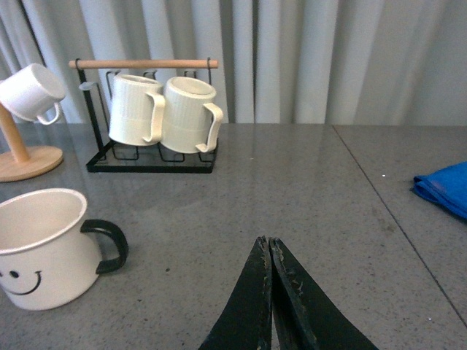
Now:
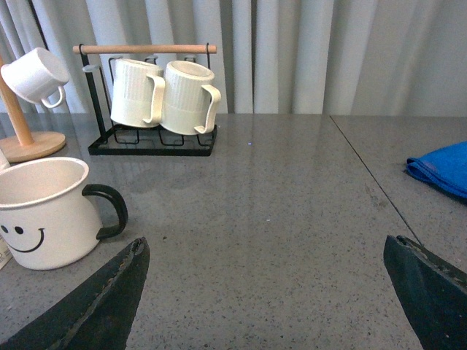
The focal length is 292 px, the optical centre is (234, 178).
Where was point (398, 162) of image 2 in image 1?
[404, 180]
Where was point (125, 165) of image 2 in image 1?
[125, 184]
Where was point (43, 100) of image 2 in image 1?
[39, 117]
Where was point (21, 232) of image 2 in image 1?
[17, 276]
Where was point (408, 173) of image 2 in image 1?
[415, 192]
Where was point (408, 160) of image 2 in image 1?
[416, 179]
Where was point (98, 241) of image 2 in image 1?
[98, 275]
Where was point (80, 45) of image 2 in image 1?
[77, 60]
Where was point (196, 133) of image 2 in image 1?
[198, 151]
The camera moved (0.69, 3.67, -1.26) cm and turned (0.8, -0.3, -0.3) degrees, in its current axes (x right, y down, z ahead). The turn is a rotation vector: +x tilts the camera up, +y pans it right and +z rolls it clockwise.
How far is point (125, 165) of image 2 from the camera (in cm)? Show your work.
In image 1: (125, 184)
Lens distortion: small
With the camera's turn undone = (125, 184) rotated by (-0.8, 0.3, 0.3) degrees = (127, 187)
Shift in y = 187 - 165 = 22 px
Pixels from centre = 187 - 178 = 9 px
Depth = (focal length * move down - pixels from centre * move ahead) / shift = (292 * 3.67 - 9 * (-1.26)) / 22 = (1071.64 - (-11.34)) / 22 = 1082.98 / 22 = 49.2 cm
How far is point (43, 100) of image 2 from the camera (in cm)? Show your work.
In image 1: (39, 117)
Lens distortion: small
With the camera's turn undone = (39, 117) rotated by (-0.8, 0.3, 0.3) degrees = (42, 120)
Shift in y = 120 - 100 = 20 px
Pixels from centre = 120 - 178 = -58 px
Depth = (focal length * move down - pixels from centre * move ahead) / shift = (292 * 3.67 - (-58) * (-1.26)) / 20 = (1071.64 - 73.08) / 20 = 998.56 / 20 = 49.9 cm
